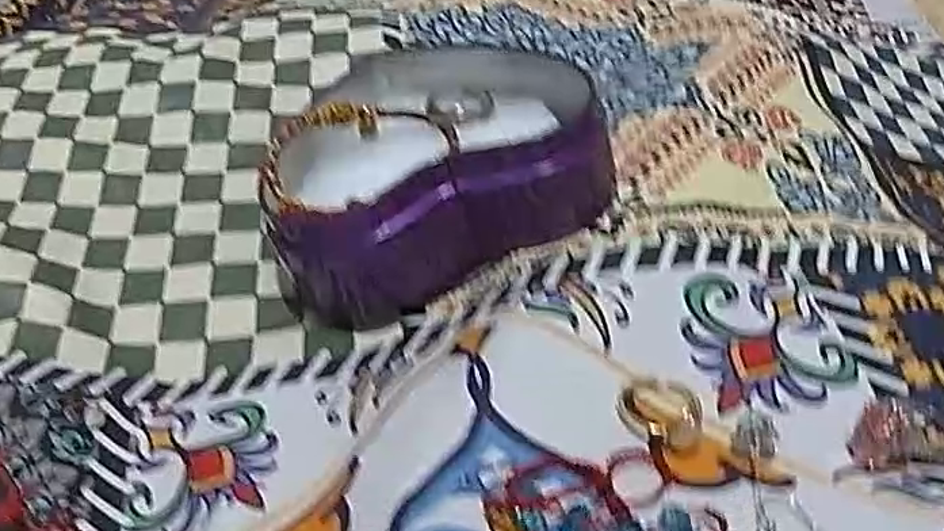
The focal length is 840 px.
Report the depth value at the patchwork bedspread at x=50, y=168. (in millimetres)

244 mm.

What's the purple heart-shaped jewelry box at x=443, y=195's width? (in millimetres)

100 mm.

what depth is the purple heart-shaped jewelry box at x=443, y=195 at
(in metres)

0.212 m.

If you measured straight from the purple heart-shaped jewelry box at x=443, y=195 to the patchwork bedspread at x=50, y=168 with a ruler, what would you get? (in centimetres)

15.2 cm.

